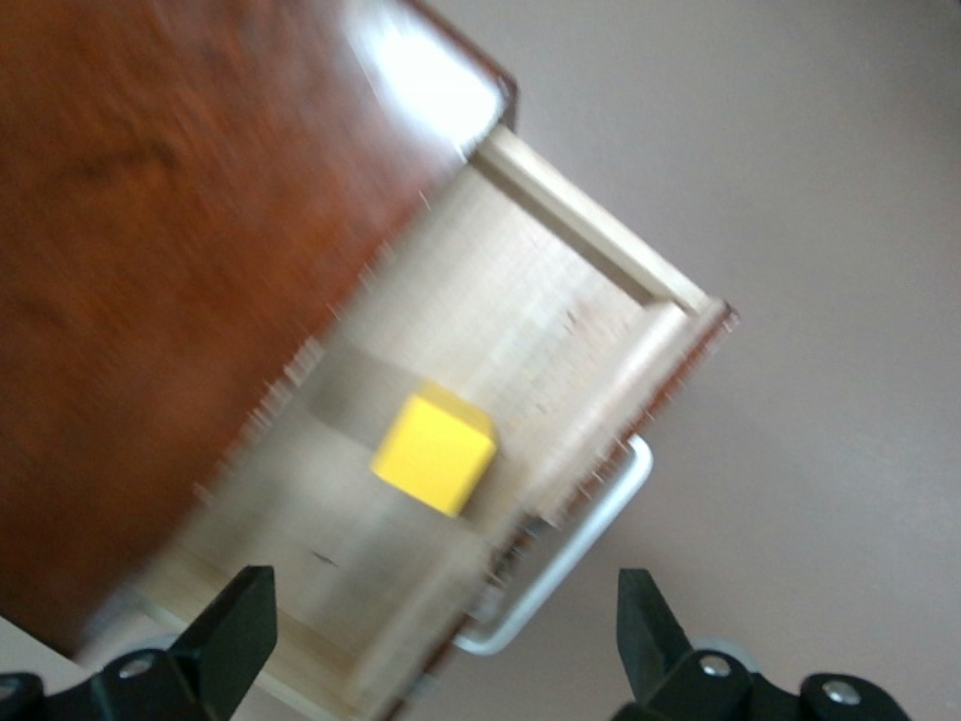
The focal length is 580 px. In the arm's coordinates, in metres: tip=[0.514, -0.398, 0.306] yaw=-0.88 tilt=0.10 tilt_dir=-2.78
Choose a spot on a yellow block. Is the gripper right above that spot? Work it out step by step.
Yellow block: pixel (439, 446)
Spot straight below the gripper: (473, 438)
Offset right in the image ~ -0.018 m
Offset up in the image ~ -0.005 m
Image right, in the arm's axes = (cos(yaw), sin(yaw)) = (cos(-0.88), sin(-0.88)) = (0.637, -0.771)
Image up, in the arm's axes = (-sin(yaw), cos(yaw)) = (0.771, 0.637)
Move = offset right * image right + offset up * image up = -0.018 * (0.637, -0.771) + (-0.005) * (0.771, 0.637) = (-0.015, 0.011) m
Target = tip + move = (0.514, -0.398) + (-0.015, 0.011) = (0.499, -0.387) m
Distance to move = sqrt((-0.015)**2 + 0.011**2) = 0.019 m
Lined up (within 0.02 m)? 0.019 < 0.02, so yes
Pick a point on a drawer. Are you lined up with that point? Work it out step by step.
Drawer: pixel (518, 299)
Spot straight below the gripper: (473, 438)
Offset right in the image ~ 0.025 m
Offset up in the image ~ 0.068 m
Image right, in the arm's axes = (cos(yaw), sin(yaw)) = (cos(-0.88), sin(-0.88)) = (0.637, -0.771)
Image up, in the arm's axes = (-sin(yaw), cos(yaw)) = (0.771, 0.637)
Move = offset right * image right + offset up * image up = 0.025 * (0.637, -0.771) + 0.068 * (0.771, 0.637) = (0.068, 0.024) m
Target = tip + move = (0.514, -0.398) + (0.068, 0.024) = (0.582, -0.374) m
Distance to move = sqrt(0.068**2 + 0.024**2) = 0.072 m
Lined up (within 0.02 m)? 0.072 >= 0.02, so no
